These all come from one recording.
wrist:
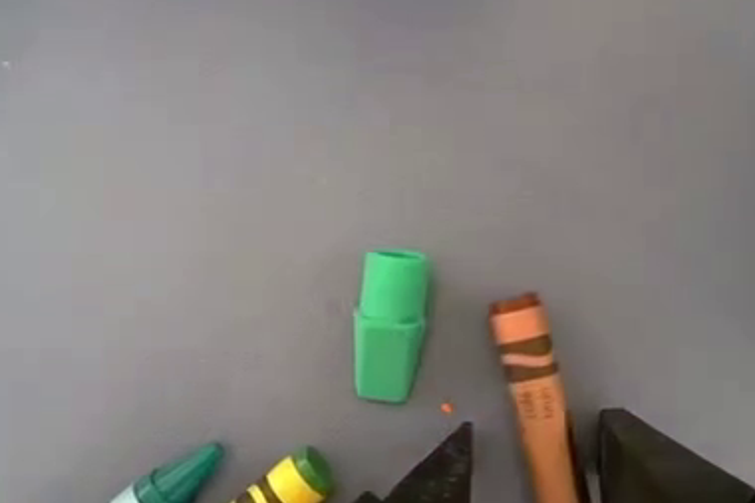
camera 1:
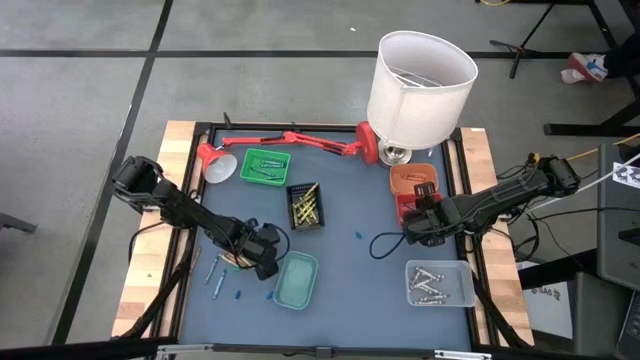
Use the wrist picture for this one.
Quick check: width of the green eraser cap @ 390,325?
0.010 meters
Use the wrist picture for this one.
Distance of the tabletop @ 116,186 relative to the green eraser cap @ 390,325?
0.049 meters
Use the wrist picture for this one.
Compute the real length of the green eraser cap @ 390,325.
0.023 meters
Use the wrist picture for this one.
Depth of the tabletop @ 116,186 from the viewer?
0.099 meters
